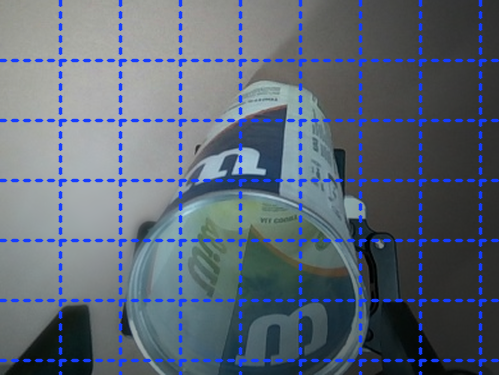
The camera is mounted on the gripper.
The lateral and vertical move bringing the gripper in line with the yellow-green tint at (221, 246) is 6 millimetres to the left and 17 millimetres up.
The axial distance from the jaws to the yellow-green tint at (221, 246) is 17 millimetres.
